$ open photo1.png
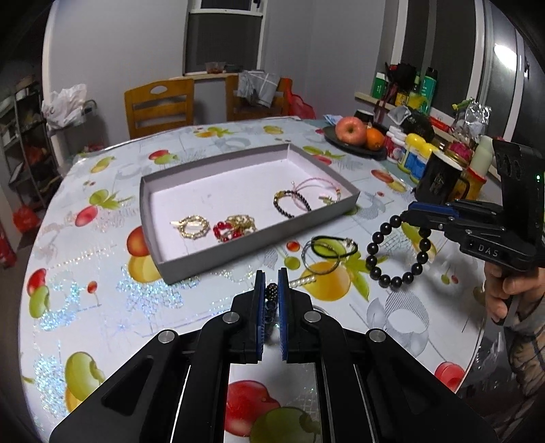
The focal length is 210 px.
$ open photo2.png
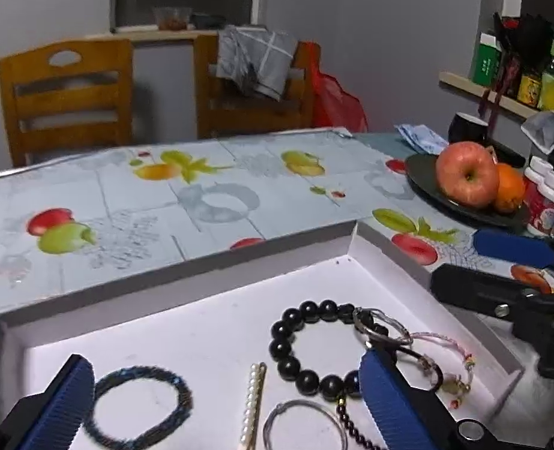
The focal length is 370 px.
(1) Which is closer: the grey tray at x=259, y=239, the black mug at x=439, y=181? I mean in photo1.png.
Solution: The grey tray.
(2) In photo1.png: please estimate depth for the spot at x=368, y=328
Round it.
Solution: ~18cm.
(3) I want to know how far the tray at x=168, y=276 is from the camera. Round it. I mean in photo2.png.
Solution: ~24cm.
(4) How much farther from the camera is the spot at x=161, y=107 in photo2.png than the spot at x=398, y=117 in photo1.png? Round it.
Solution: 67cm.
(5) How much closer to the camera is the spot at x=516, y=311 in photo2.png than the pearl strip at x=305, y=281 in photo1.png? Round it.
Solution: 10cm.
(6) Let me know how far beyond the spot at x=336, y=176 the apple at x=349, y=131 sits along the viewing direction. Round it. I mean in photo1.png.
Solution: ~15cm.
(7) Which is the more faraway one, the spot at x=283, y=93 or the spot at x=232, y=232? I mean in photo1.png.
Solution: The spot at x=283, y=93.
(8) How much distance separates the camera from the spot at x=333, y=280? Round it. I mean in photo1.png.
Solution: ~22cm.
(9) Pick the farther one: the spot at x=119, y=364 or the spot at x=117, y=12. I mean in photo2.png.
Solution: The spot at x=117, y=12.
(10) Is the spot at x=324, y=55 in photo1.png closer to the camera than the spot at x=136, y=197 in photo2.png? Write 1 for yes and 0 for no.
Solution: 0
